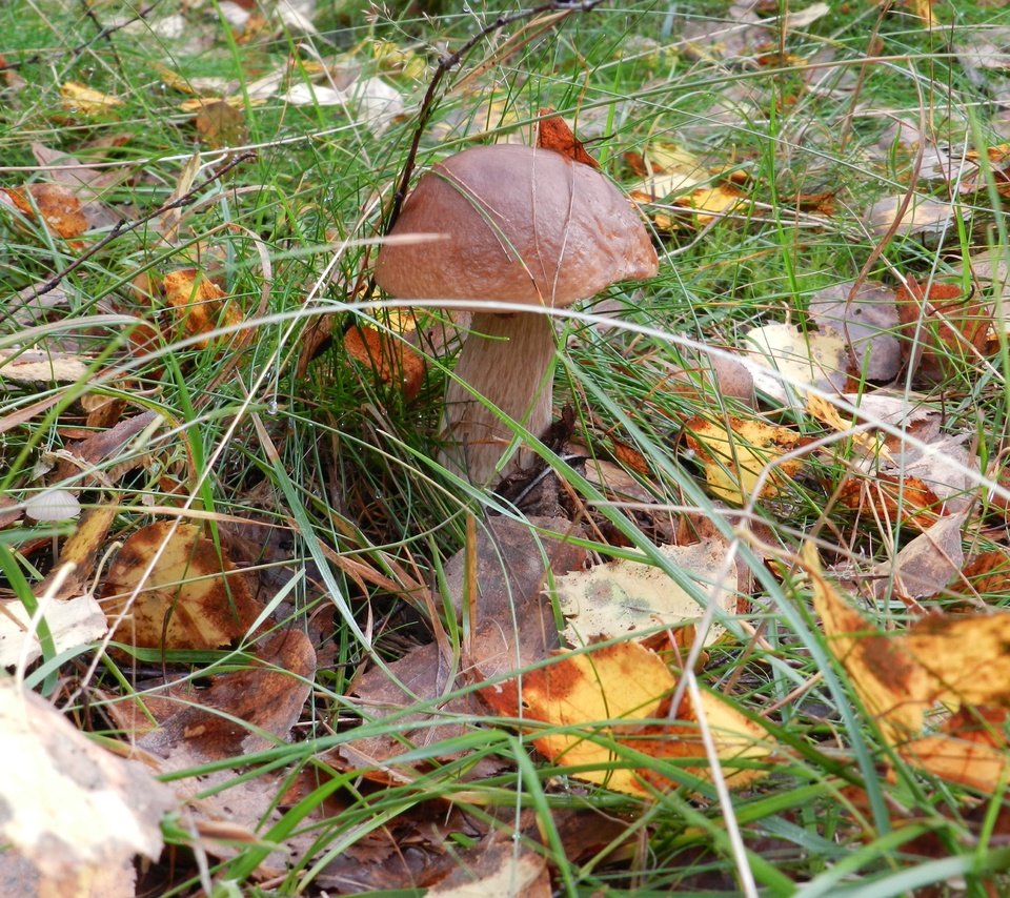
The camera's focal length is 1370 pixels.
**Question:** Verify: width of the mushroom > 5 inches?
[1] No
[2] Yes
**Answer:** [1] No

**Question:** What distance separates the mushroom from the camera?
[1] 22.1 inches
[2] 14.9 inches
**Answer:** [2] 14.9 inches

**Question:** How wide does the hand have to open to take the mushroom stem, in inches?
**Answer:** 1.3 inches

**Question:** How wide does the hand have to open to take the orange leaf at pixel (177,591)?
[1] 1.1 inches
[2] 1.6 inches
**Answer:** [2] 1.6 inches

